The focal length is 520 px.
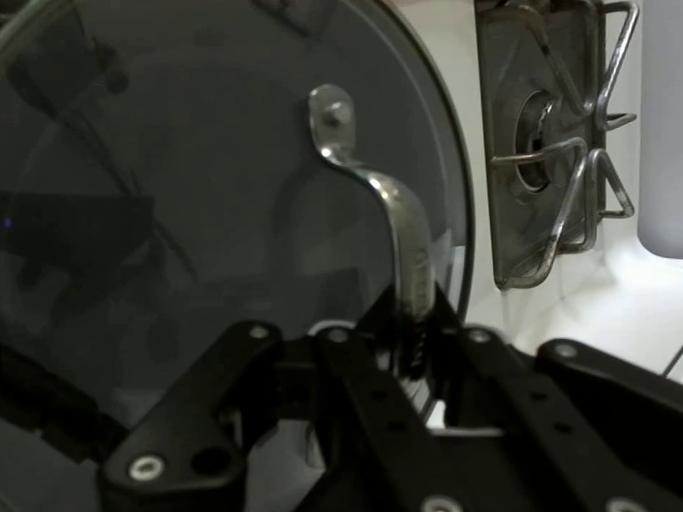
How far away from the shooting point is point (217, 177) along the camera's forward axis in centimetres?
17.7

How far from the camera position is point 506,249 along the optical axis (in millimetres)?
439

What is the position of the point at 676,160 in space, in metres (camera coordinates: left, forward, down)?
(-0.355, 0.581, -0.102)

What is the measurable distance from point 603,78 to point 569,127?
0.06 metres

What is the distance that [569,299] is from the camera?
532mm

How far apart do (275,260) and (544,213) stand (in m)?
0.35

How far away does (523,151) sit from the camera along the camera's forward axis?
44.3cm

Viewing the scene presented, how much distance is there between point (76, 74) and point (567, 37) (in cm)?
40.6

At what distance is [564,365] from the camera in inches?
4.62

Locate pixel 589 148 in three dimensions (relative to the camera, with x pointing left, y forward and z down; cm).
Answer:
(-21.2, 46.3, -9.3)

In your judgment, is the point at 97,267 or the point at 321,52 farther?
the point at 321,52

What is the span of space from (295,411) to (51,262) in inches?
3.72

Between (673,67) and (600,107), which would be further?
(673,67)

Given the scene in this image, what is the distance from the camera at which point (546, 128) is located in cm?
45.1

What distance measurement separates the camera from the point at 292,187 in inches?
7.48

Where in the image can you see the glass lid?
(190,142)

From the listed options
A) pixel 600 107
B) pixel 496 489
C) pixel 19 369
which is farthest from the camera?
pixel 600 107

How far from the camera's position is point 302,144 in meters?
0.19
